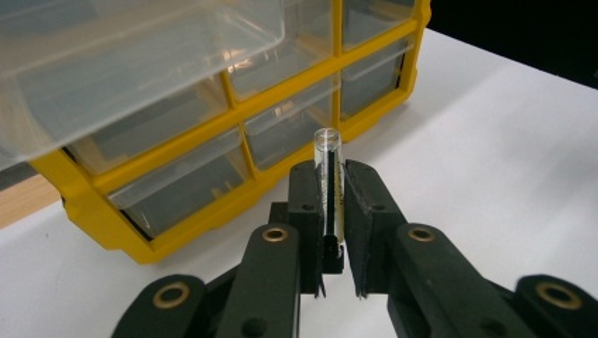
* **depth to the spot at (363, 134):** 40.0 centimeters
* **measured depth of the spot at (102, 195):** 22.0 centimeters
* **the spot at (233, 217) depth from viewpoint:** 32.5 centimeters
